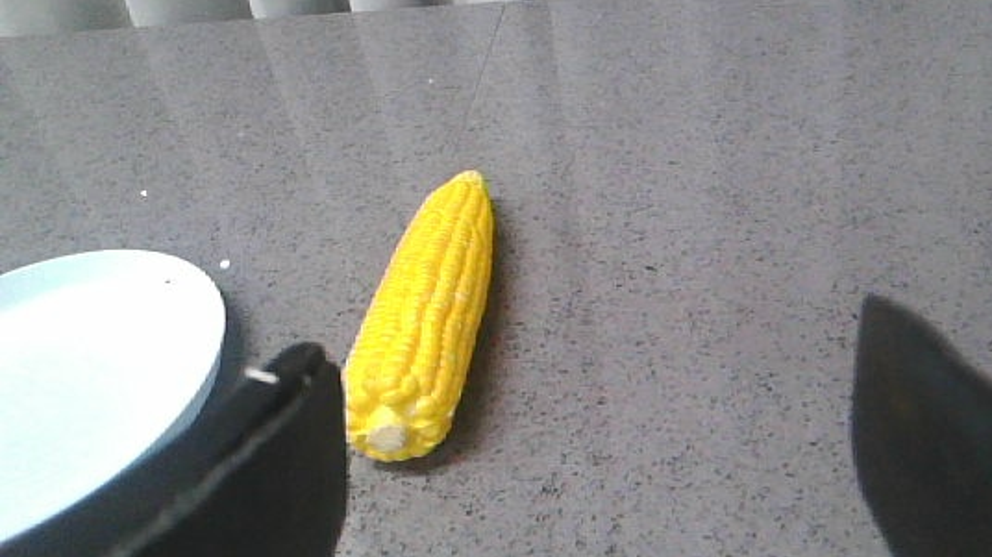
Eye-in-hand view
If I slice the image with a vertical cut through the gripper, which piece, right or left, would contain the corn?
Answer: Left.
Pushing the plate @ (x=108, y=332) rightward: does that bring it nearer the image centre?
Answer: Yes.
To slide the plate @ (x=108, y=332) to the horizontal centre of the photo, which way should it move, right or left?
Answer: Right.
